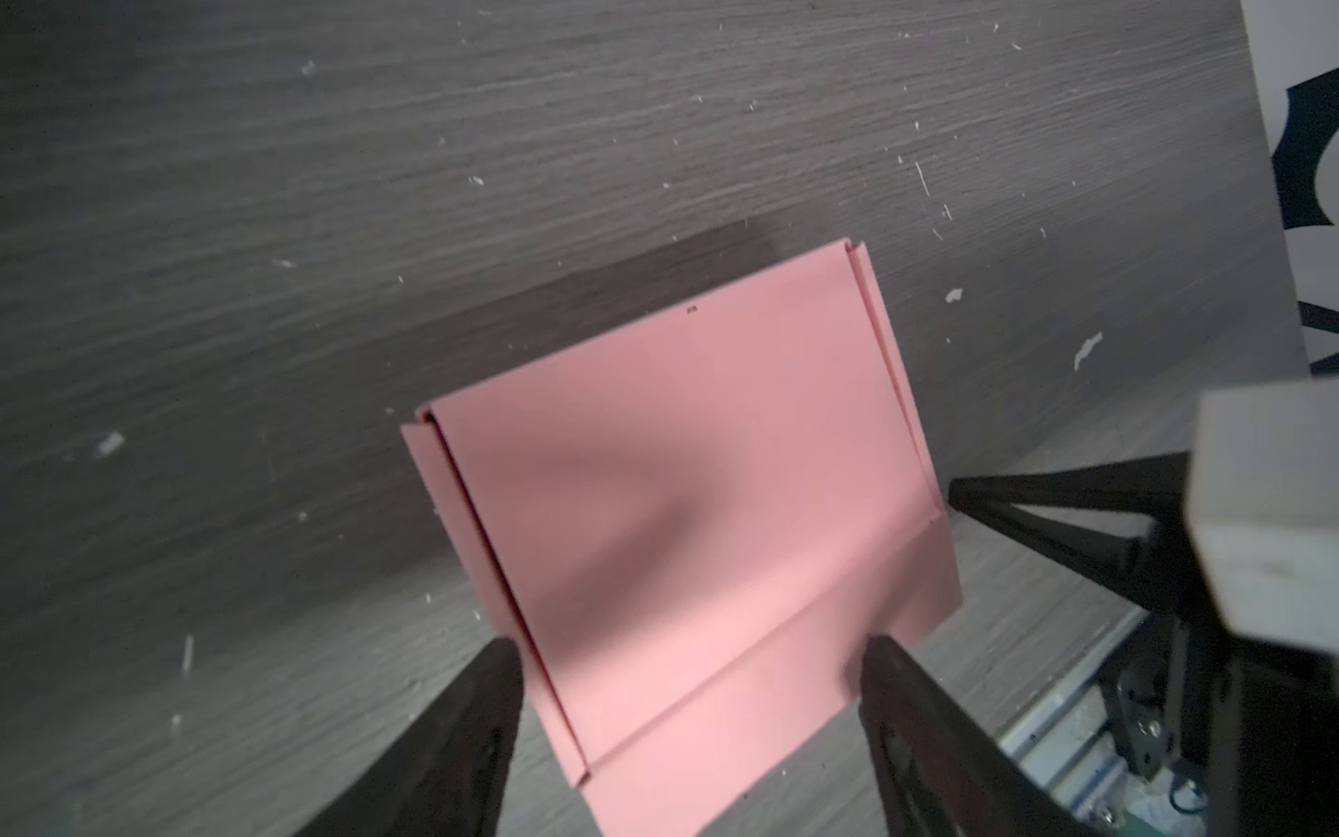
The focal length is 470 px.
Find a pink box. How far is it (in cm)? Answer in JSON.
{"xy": [685, 489], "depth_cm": 13.0}
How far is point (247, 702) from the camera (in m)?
0.133
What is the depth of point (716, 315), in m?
0.135
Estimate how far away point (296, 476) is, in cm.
13.8
